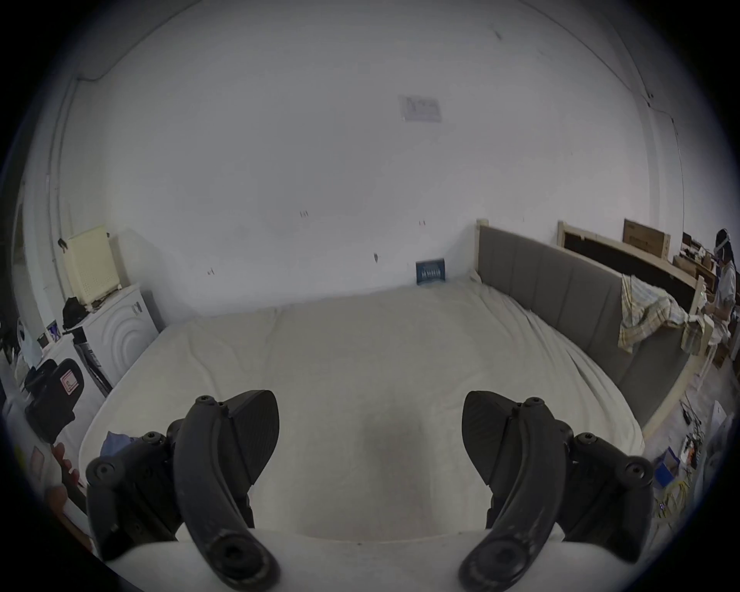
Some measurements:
How much more distant than the point at <431, 473> is the point at <382, 197>?
Looks like 711 mm.

The point at <215, 280> is how far from the camera?
1101 mm, roughly.

is the camera less than 500 mm away from the point at <504, 267>
No

Distance from camera to the point at <461, 170>: does it exceed 2000 mm?
No

Can you tell how far the point at <194, 344> is from the camera?
Maybe 830 mm.

How far is it from the point at <382, 197> over to the point at <431, 473>?
The distance is about 1127 mm.

camera to the point at <243, 300> distance pls
About 1173 mm from the camera.

Give the 3D distance separating the point at <215, 280> and the point at <194, 344>.
My estimate is 433 mm.

